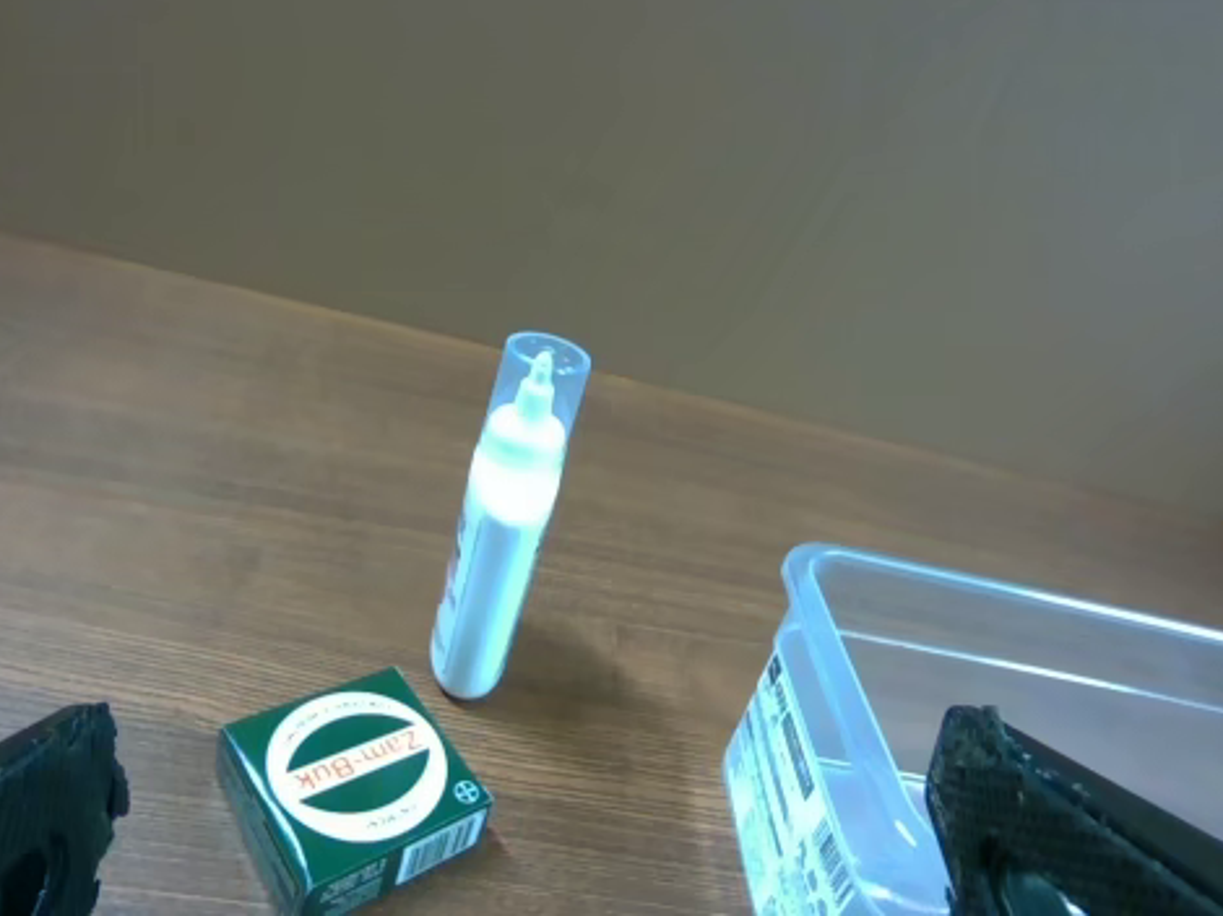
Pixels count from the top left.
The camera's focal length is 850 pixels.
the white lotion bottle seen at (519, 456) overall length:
14.0 cm
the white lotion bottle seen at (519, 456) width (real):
2.9 cm
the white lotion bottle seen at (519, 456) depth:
28.7 cm
